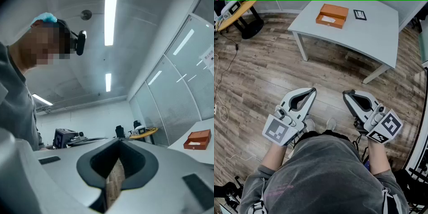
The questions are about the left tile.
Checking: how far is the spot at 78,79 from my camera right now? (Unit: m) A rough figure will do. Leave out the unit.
3.17
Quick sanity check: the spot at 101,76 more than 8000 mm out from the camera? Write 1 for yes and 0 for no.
0
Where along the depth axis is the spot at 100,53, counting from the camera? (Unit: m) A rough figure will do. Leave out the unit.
2.15
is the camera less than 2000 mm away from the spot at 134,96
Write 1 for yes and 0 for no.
0
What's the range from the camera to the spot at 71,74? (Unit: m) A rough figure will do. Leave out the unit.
2.84
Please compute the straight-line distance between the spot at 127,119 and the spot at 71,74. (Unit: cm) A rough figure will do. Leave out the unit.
379
